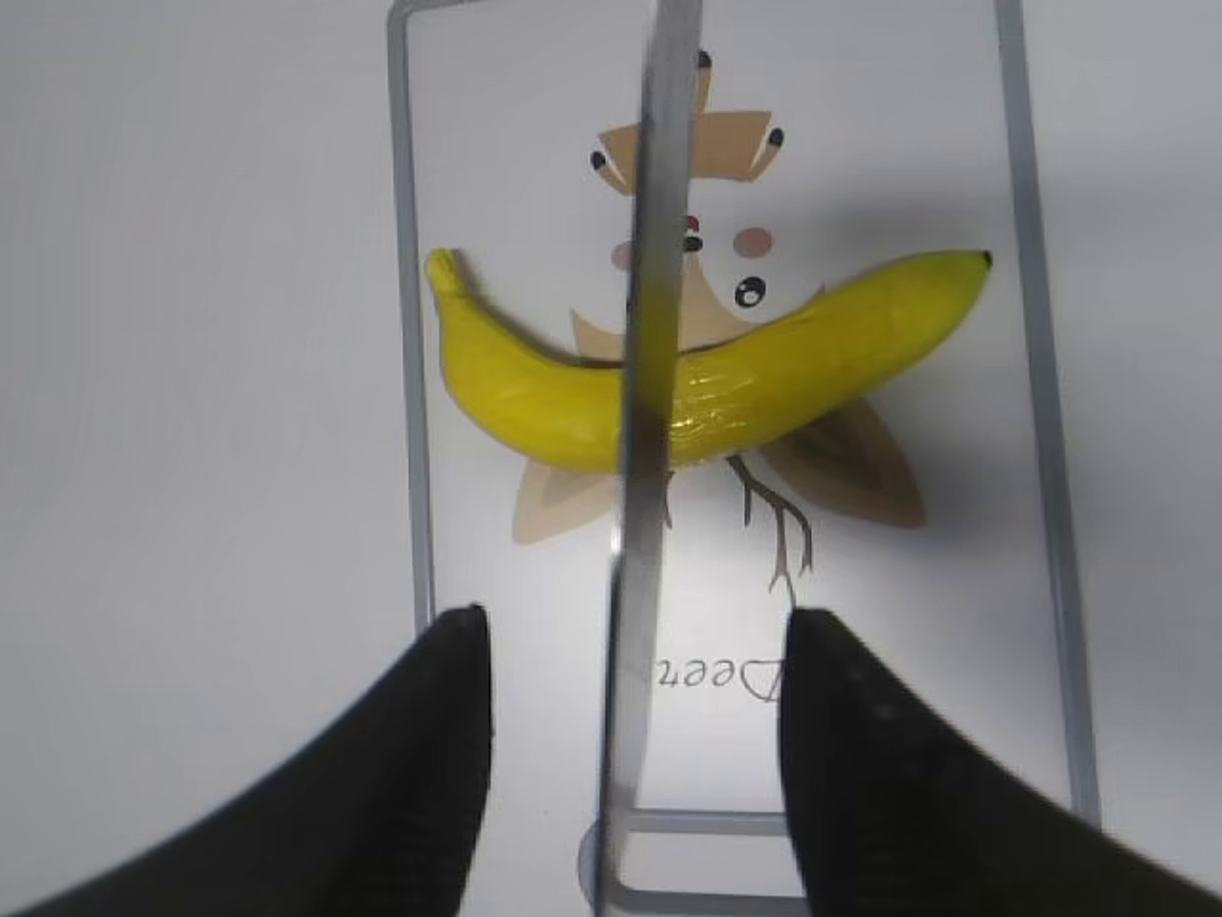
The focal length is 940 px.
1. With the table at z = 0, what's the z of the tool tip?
206 millimeters
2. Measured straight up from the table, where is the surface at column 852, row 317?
39 millimeters
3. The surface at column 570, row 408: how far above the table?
39 millimeters
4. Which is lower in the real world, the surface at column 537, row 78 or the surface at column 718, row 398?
The surface at column 537, row 78
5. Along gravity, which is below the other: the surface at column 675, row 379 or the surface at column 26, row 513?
The surface at column 26, row 513
